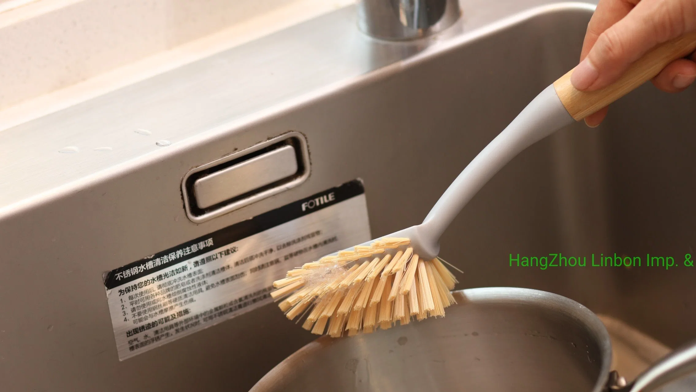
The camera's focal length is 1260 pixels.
| the rectangular sink cutout at (x=246, y=176) camera range | 0.60 m |
| the dish brush at (x=414, y=248) distance from lens | 0.58 m |
| camera depth of the brush bristles at (x=365, y=290) | 0.56 m |
| straight-line distance the pan interior at (x=416, y=390) to the dish brush at (x=414, y=248) | 0.08 m |
| the warning label sticker at (x=227, y=269) depth from viewpoint | 0.61 m |
| the pan interior at (x=416, y=390) depth (from camera) | 0.61 m |
| depth of the spot at (x=51, y=233) | 0.57 m |
| the spot at (x=440, y=19) z-depth | 0.64 m |
